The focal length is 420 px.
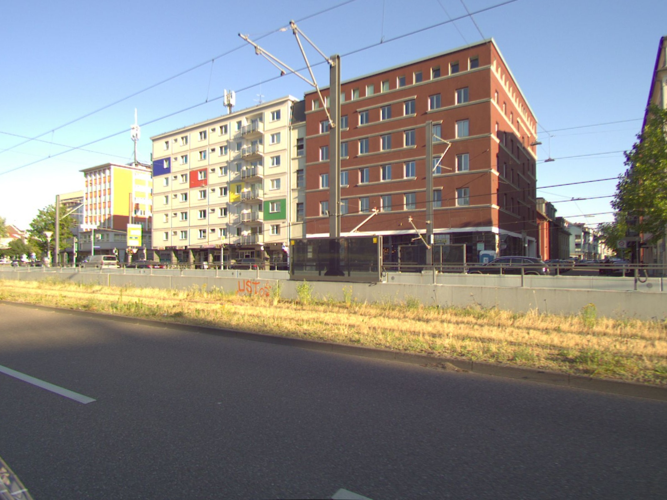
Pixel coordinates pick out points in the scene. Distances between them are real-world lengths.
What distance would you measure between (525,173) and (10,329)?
55252 millimetres

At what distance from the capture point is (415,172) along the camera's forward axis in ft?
136

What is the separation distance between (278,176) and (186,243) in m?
19.7

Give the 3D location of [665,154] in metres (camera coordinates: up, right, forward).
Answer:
(5.58, 19.84, 25.78)

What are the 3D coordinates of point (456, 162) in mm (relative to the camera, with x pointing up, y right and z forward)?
(8061, 11547, 39741)

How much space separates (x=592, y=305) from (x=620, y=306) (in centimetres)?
45

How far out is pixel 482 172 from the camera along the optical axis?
38.1 metres

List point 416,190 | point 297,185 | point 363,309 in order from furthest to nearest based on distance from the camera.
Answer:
point 297,185 → point 416,190 → point 363,309

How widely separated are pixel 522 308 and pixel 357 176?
122ft

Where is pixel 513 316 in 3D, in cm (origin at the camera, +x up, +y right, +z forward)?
(-131, 367, 866)

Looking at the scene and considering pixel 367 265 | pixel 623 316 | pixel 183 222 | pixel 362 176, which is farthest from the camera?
pixel 183 222

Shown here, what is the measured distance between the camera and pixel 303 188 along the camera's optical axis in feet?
162

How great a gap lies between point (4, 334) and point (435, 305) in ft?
30.2

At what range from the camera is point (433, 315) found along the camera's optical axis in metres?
9.07

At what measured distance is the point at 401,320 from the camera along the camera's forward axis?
10.3 m

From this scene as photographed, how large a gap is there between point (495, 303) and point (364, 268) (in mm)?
3354

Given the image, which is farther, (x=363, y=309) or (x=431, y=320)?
(x=363, y=309)

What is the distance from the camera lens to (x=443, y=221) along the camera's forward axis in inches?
1572

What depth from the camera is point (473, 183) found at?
38480mm

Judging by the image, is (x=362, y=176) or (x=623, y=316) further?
(x=362, y=176)

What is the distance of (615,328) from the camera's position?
7.41 m

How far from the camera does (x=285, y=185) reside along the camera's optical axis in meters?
50.7

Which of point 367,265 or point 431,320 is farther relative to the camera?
point 367,265
